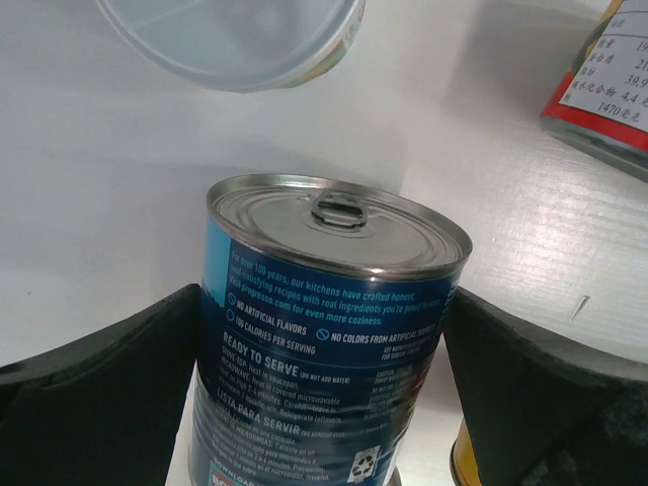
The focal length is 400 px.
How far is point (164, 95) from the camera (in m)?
0.16
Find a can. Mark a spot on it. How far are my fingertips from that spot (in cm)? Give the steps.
Where the fingertips would meet: at (321, 292), depth ≈ 14.9 cm
Can: at (331, 275), depth ≈ 9.5 cm
Ahead = object depth − fingertip depth = 9.5 − 14.9 = -5.4 cm
Right of the fingertips ≈ 0.3 cm
Down from the fingertips ≈ -1.1 cm
Straight-line distance = √(ahead² + right² + down²) = √((-5.4)² + 0.3² + (-1.1)²) = 5.5 cm
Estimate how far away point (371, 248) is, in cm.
11.8
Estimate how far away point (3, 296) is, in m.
0.20
